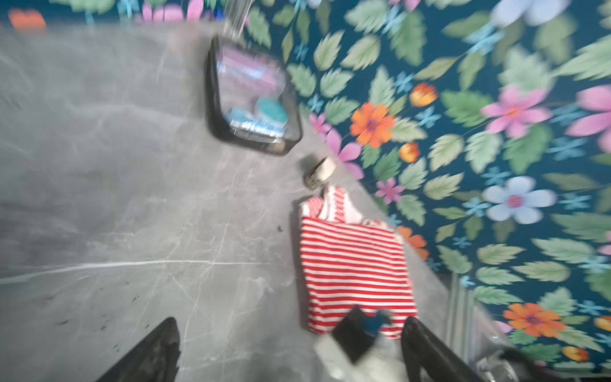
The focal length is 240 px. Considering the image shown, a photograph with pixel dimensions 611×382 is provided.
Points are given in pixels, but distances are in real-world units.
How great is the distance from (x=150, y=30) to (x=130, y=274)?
366 mm

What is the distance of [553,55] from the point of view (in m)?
0.342

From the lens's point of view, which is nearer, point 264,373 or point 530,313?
point 264,373

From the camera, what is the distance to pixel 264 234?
332mm

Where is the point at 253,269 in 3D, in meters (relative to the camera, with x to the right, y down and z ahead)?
(-0.067, 0.092, 0.299)

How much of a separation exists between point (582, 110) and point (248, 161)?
1.567 ft

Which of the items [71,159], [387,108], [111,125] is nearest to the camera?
[71,159]

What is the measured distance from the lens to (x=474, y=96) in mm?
402

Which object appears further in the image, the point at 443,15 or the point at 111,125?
the point at 443,15

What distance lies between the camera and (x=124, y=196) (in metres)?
0.255

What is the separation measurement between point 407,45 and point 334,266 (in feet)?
1.171

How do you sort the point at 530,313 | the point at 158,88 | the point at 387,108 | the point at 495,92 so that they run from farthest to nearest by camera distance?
the point at 530,313 > the point at 387,108 > the point at 495,92 > the point at 158,88

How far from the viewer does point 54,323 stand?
186 millimetres

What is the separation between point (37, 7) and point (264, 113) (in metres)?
0.302

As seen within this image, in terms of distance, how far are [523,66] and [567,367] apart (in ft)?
1.967

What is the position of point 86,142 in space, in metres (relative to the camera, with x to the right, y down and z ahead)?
(-0.244, -0.050, 0.257)

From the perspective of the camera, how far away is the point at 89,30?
1.062 feet

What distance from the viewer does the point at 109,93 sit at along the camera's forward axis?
297mm

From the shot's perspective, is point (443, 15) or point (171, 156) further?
point (443, 15)

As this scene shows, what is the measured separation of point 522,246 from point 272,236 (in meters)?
0.475

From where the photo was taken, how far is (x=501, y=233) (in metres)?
0.476

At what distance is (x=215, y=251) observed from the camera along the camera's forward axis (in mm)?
284

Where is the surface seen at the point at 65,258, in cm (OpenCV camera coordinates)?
(-21.7, 5.7, 20.7)
